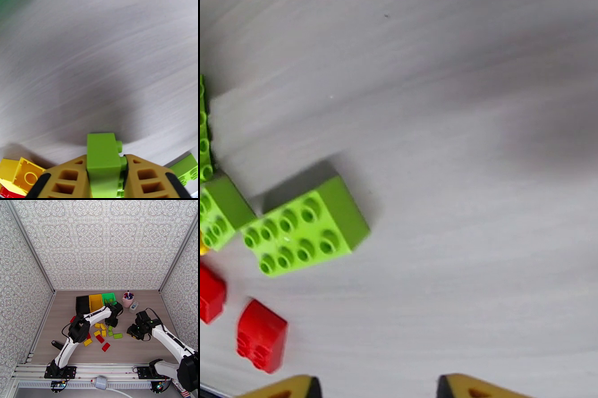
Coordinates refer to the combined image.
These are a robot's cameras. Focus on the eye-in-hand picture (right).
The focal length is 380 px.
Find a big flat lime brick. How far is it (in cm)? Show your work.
Position in the image: (308, 235)
Edge pixels: (288, 201), (321, 261)
Apparent span = √((321 − 288)² + (261 − 201)²) = 68 px
True span ≈ 3.2 cm
Depth = focal length × true span ÷ apparent span = 380 × 3.2 ÷ 68 = 17.9 cm
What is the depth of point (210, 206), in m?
0.195
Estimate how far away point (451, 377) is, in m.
0.084
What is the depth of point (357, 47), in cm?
14.3
